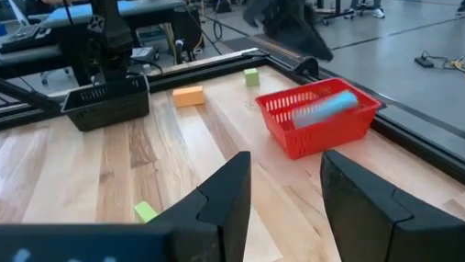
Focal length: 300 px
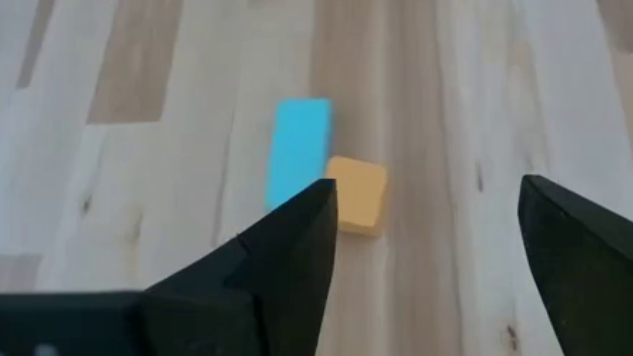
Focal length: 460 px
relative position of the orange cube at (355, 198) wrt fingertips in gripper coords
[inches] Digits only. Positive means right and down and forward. (-1, +2, +4)
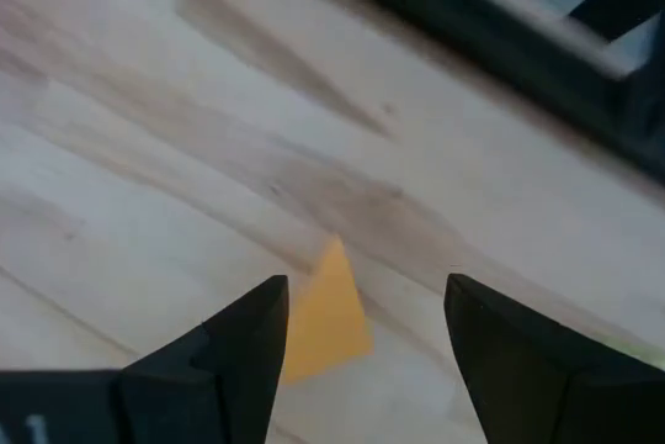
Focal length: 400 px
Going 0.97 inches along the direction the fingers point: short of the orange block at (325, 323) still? yes
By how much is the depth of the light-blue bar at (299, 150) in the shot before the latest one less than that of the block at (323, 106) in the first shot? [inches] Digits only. 8
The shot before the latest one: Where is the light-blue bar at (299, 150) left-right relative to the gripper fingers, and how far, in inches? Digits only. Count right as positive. -2
